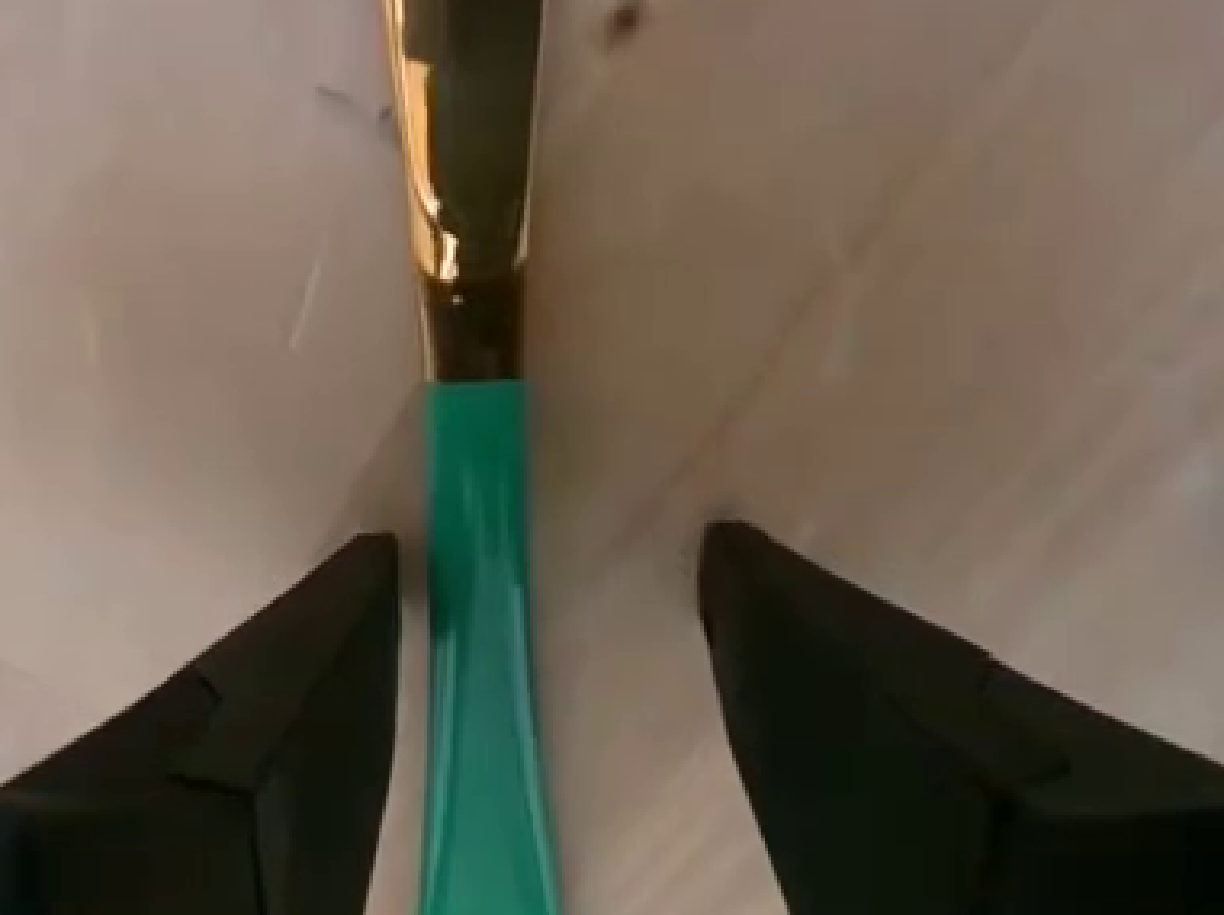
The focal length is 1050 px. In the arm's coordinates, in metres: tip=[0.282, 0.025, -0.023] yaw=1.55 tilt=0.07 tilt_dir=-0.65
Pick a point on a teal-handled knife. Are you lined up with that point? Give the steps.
Teal-handled knife: pixel (477, 306)
Spot straight below the gripper: (563, 593)
Offset right in the picture: about -0.009 m
Offset up in the picture: about 0.037 m
Picture right, in the arm's axes = (cos(yaw), sin(yaw)) = (cos(1.55), sin(1.55)) = (0.021, 1.000)
Picture up, in the arm's axes = (-sin(yaw), cos(yaw)) = (-1.000, 0.021)
Move = offset right * picture right + offset up * picture up = -0.009 * (0.021, 1.000) + 0.037 * (-1.000, 0.021) = (-0.037, -0.008) m
New position = tip + move = (0.282, 0.025) + (-0.037, -0.008) = (0.245, 0.017) m
Length of the move = sqrt((-0.037)^2 + (-0.008)^2) = 0.038 m
Lined up (within 0.02 m)? 0.038 >= 0.02, so no
